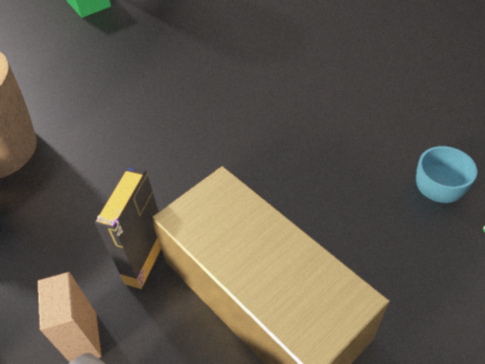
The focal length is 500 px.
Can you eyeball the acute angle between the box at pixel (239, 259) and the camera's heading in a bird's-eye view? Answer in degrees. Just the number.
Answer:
40
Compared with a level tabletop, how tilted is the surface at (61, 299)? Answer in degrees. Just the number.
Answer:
0
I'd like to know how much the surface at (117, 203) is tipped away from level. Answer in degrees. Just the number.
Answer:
0
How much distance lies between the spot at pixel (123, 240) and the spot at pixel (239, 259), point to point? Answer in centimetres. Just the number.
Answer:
6.4
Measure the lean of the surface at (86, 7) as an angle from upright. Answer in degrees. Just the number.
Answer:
0
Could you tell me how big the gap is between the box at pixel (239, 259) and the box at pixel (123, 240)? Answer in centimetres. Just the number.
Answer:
0.7
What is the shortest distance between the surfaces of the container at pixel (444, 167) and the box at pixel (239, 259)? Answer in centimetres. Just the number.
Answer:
10.5
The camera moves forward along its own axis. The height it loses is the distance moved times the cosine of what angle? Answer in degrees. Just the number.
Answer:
39
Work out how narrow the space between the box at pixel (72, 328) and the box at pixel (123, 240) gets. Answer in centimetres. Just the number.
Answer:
2.4
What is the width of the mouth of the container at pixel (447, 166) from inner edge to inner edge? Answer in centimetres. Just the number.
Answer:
3.4
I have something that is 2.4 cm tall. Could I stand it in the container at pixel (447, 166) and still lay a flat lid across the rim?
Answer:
no
